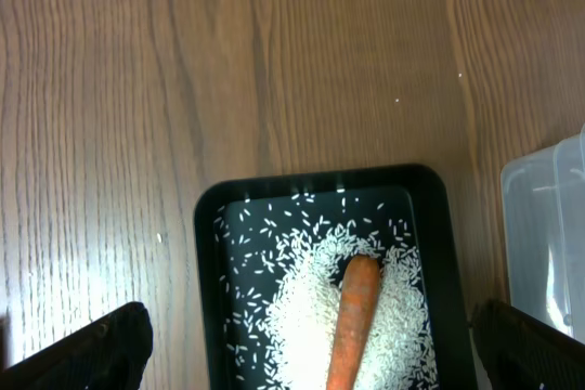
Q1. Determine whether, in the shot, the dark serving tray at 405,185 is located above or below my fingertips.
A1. Above.

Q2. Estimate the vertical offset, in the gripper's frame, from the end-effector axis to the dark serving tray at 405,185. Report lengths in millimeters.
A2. Down by 52 mm.

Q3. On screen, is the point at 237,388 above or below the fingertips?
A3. Below.

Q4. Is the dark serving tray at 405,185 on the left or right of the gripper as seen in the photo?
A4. Right.

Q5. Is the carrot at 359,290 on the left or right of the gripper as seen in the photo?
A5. Right.

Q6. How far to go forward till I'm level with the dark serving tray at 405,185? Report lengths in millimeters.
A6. Approximately 202 mm.

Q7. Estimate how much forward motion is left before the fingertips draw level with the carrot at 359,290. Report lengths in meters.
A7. Approximately 0.132 m.

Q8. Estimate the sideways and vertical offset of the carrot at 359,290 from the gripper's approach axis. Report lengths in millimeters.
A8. Right by 37 mm / down by 105 mm.

